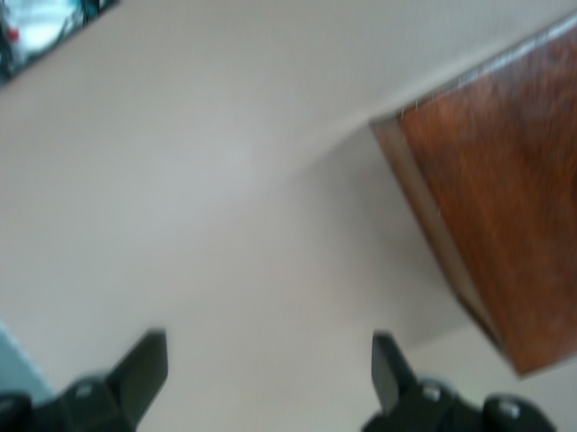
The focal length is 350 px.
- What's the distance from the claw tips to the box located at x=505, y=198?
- 321 mm.
